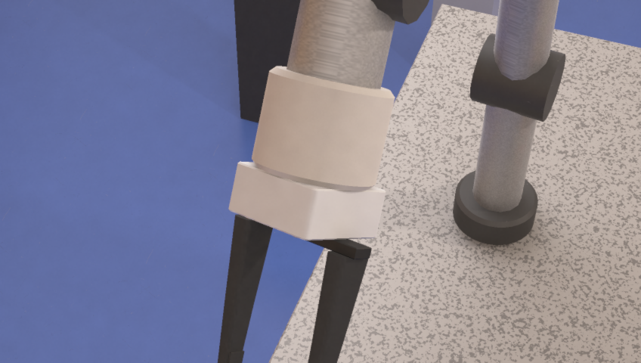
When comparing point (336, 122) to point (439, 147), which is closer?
point (336, 122)

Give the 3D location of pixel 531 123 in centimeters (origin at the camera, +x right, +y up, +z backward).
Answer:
(20.1, 5.5, -105.4)

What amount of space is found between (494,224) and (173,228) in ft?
3.97

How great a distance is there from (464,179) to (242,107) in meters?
1.32

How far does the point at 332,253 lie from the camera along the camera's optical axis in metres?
0.56

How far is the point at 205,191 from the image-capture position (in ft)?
7.58

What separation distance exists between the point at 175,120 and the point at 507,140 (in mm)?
1491

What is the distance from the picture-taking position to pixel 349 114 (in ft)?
1.78

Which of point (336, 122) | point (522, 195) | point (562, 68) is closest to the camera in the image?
point (336, 122)

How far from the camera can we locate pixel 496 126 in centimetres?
105.6

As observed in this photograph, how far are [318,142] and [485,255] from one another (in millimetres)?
624

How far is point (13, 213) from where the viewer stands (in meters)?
2.26

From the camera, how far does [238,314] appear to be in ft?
1.99

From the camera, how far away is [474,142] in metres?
1.25

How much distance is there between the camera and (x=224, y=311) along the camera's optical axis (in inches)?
23.97

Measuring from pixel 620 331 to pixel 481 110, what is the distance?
13.17 inches

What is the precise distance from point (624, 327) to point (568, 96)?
34.0 centimetres

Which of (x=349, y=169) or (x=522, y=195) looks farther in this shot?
(x=522, y=195)

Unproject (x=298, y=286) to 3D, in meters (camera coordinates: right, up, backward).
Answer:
(-0.043, -0.203, -2.133)

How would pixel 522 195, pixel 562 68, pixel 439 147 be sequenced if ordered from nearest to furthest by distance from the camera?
pixel 562 68
pixel 522 195
pixel 439 147

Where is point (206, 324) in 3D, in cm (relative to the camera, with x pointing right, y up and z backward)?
(-21.3, -26.8, -206.8)

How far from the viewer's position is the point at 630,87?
1.32 metres

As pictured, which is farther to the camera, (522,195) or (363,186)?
(522,195)
